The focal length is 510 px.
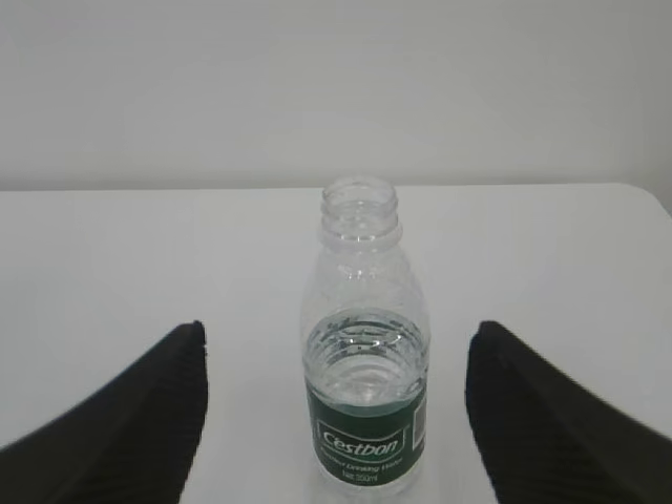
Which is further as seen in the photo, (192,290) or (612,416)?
(192,290)

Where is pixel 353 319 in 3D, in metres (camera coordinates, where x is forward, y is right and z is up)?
(0.215, 0.006, -0.036)

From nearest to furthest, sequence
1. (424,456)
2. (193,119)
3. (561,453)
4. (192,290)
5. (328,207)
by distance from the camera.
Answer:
(561,453), (328,207), (424,456), (192,290), (193,119)

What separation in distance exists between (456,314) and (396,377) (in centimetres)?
17.0

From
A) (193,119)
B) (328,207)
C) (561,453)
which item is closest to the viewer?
(561,453)

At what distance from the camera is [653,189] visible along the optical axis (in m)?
0.523

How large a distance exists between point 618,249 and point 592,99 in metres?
0.140

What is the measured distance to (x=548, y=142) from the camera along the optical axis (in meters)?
0.503

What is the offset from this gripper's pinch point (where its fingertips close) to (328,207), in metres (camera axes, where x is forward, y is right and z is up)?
(0.091, -0.003, 0.036)

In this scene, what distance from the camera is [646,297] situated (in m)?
0.389

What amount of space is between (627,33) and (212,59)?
1.167ft

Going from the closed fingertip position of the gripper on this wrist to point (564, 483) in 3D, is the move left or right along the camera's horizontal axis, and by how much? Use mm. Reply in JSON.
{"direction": "right", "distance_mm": 33}

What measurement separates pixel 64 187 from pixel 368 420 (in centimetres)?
48.2

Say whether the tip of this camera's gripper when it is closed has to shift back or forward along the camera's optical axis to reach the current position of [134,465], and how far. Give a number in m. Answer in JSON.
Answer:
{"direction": "back", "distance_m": 0.039}

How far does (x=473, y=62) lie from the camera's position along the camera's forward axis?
45.9 centimetres

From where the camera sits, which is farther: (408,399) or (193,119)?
(193,119)

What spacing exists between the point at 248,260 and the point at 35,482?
38.8 centimetres

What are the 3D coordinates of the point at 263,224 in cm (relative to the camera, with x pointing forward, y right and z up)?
(49.6, -7.3, 0.9)

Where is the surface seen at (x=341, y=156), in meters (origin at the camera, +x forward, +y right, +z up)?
(0.525, 0.003, 0.079)

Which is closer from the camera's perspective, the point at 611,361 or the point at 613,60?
the point at 611,361

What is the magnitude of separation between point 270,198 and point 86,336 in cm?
22.2

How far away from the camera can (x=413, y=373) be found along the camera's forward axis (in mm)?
230

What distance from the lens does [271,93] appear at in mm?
487

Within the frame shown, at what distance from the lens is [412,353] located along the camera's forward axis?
0.746ft

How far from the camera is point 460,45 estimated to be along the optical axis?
1.478ft

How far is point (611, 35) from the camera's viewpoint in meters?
0.434

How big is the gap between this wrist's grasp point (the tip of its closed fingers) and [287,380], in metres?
0.232
